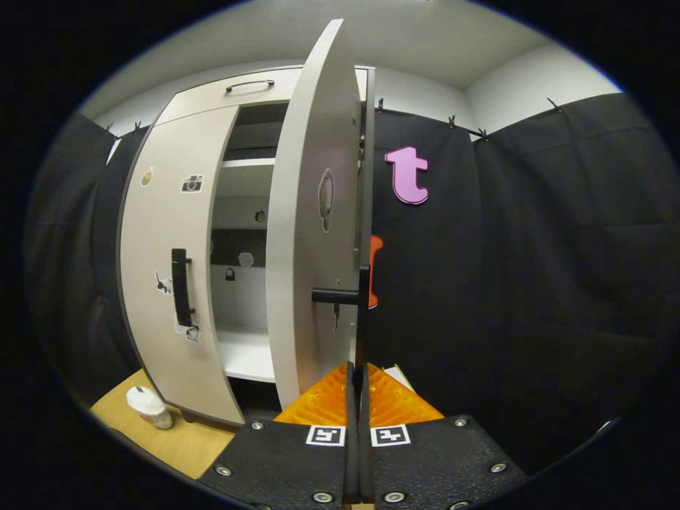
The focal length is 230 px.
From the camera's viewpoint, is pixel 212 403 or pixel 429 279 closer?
pixel 212 403

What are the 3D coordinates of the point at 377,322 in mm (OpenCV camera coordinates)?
(149, 312, 870)

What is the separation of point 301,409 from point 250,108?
1.810 feet

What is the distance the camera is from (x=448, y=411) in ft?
2.814

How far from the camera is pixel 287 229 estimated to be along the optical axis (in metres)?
0.109

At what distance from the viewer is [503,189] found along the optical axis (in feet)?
2.662

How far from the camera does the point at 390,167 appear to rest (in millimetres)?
884

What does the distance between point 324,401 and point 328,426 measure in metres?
0.025

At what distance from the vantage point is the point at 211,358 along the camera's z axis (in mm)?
353

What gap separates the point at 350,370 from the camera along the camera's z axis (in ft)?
0.398

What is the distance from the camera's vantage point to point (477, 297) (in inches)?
35.29

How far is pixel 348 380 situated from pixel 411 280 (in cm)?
82.6

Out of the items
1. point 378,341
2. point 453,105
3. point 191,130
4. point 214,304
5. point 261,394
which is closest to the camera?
point 191,130

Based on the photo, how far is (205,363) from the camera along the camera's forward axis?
1.153ft

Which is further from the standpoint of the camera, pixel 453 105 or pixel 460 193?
pixel 453 105

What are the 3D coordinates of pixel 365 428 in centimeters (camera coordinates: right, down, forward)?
(0.8, 7.7, 6.3)

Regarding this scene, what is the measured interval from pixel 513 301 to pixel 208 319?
1.040 m

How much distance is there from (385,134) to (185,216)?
91.4 centimetres

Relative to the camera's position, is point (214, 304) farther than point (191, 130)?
Yes

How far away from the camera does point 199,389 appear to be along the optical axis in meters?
0.350

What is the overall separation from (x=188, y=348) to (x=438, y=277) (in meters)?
0.917

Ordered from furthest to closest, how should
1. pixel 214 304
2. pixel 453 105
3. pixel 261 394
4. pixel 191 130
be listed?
pixel 453 105 → pixel 214 304 → pixel 261 394 → pixel 191 130

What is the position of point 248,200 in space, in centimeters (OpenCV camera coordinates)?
(-28.5, -19.4, 64.6)
